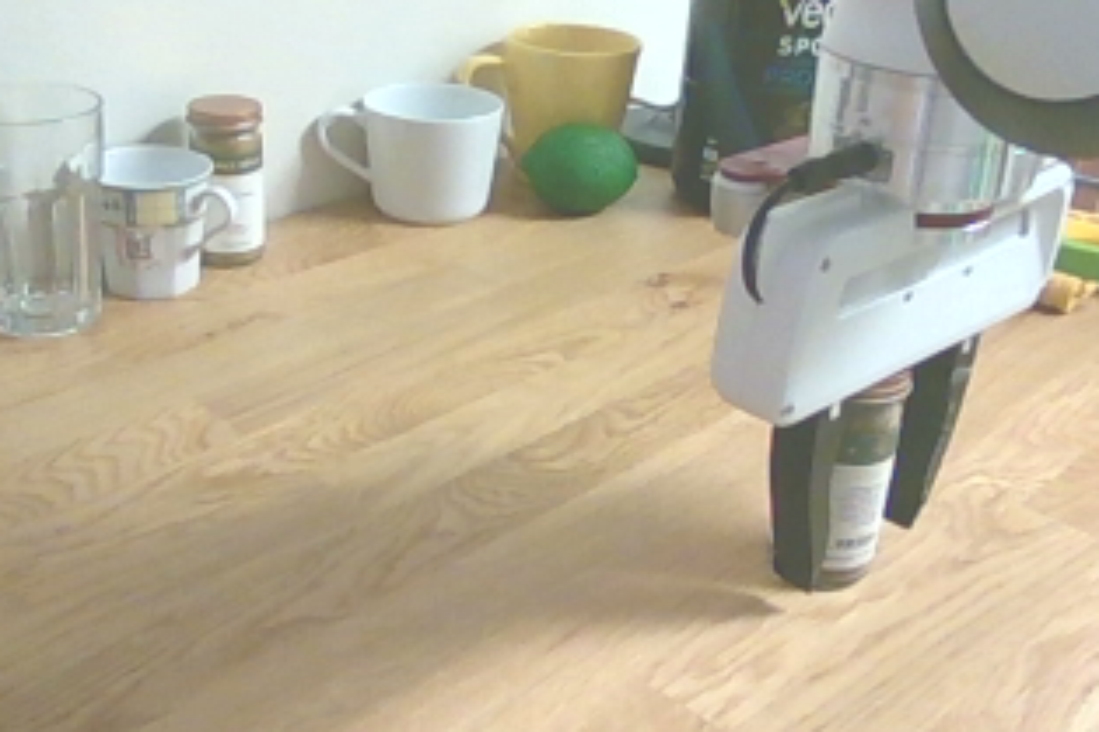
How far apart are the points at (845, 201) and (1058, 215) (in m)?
0.147
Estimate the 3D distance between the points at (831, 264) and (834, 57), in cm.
8.3
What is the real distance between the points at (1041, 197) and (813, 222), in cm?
15.5
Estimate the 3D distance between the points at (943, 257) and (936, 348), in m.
0.069
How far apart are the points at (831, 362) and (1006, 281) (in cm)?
12.5
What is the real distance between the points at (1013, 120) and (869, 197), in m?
0.118
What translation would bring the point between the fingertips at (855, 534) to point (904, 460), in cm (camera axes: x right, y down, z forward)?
2.8, -3.1, 1.8
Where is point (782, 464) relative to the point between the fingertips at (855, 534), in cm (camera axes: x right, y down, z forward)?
-4.6, -3.7, -5.2
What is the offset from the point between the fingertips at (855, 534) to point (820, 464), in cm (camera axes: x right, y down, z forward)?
-3.3, -3.8, -6.6
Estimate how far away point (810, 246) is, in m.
0.483
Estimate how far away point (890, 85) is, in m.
0.495
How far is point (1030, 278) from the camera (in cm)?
60.2
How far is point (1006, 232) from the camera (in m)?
0.578
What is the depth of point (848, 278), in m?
0.507
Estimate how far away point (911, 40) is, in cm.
48.7
